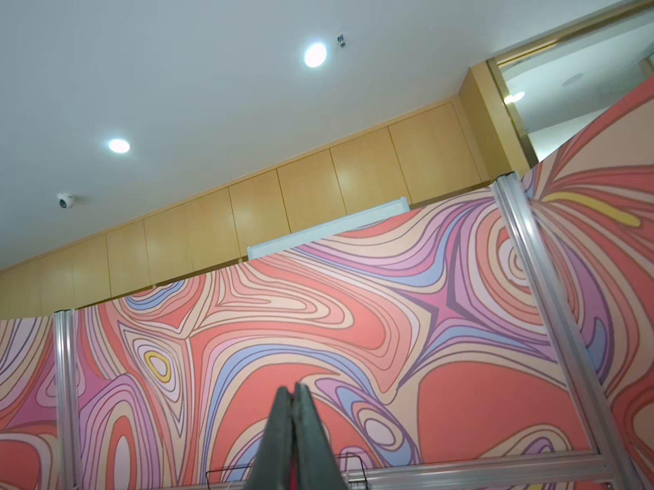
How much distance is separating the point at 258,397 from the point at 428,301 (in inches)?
18.31

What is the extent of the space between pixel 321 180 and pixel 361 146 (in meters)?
0.434

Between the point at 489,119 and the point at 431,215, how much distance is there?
1.825 metres

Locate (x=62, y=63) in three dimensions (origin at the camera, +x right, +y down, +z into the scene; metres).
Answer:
(-1.366, -0.885, 1.243)

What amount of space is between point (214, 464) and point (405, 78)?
2.272 m

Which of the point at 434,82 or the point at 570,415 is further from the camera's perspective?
the point at 434,82

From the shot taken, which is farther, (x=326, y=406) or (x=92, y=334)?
(x=92, y=334)

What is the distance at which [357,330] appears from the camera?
2.195 feet

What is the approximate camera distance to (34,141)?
158.9 centimetres

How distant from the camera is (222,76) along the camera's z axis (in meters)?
1.580

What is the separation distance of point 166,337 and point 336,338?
48.0cm

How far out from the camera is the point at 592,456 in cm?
55.8

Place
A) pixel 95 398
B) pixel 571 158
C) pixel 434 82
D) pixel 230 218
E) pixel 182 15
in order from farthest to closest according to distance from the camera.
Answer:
pixel 230 218
pixel 434 82
pixel 182 15
pixel 95 398
pixel 571 158

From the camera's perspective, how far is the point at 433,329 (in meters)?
0.643

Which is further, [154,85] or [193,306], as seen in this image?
[154,85]

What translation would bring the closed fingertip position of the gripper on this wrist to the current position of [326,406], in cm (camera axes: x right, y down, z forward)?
(0.8, 30.7, 56.1)

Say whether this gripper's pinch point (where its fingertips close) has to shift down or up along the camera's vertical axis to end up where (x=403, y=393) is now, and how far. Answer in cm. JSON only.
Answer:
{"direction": "down", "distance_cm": 25.7}

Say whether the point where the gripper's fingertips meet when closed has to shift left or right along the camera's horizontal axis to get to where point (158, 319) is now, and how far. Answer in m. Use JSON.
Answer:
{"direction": "left", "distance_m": 0.478}

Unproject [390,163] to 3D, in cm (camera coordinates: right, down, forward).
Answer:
(50.6, -63.4, 238.3)

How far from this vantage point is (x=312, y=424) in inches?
2.88

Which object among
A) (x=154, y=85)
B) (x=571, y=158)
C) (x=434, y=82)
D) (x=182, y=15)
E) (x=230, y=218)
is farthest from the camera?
(x=230, y=218)

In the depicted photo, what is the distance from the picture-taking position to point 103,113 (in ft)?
5.128

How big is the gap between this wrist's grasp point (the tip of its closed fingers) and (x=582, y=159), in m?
0.547

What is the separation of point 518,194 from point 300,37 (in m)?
1.418

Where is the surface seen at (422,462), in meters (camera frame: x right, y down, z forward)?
(0.195, 0.427, 0.611)

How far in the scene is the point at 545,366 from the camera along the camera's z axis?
601mm

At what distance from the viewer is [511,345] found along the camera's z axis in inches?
24.24
